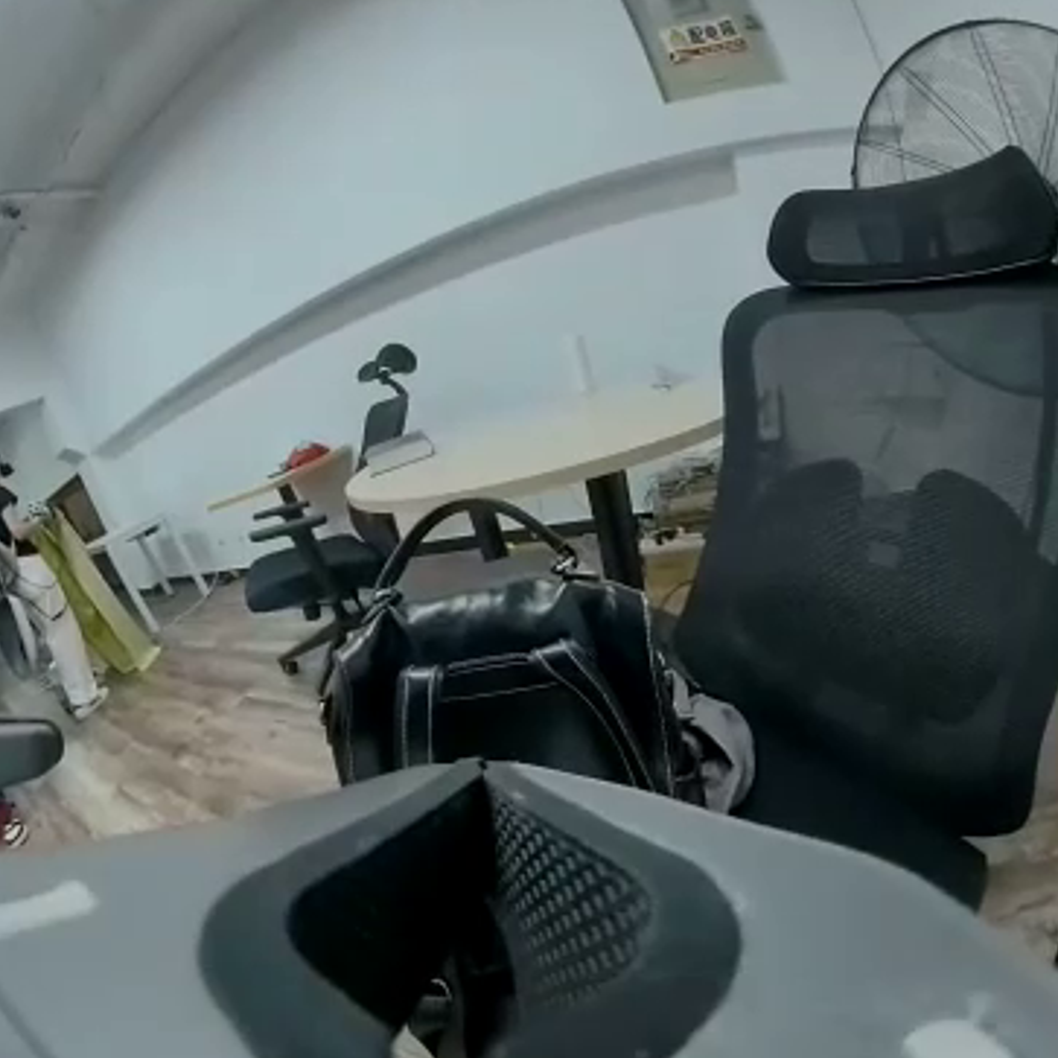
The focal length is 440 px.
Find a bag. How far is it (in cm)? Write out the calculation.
Location: (546, 671)
Endpoints: (347, 637), (656, 653)
Size in the image = √((656 - 347)² + (653 - 637)²) = 309 px
Real size ≈ 19.4 cm
Depth = focal length · real size / size in the image = 440 · 19.4 / 309 = 27.6 cm
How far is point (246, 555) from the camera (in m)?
3.004
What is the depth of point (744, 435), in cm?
51.9
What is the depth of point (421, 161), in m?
1.390
